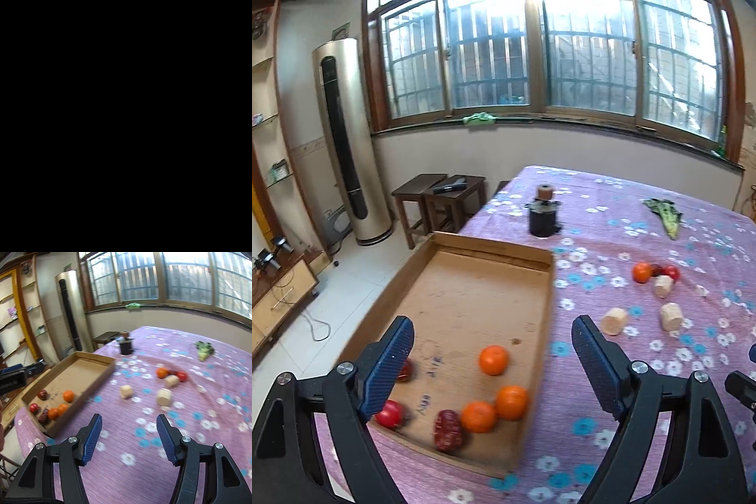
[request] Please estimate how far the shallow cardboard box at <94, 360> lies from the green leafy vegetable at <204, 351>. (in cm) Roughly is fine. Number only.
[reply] 43
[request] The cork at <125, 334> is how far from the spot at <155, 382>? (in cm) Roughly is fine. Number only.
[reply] 23
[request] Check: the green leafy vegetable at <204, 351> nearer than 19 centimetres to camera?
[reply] no
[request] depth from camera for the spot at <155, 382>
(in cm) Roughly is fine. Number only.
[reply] 33
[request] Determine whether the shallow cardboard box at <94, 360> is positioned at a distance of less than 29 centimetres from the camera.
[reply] no
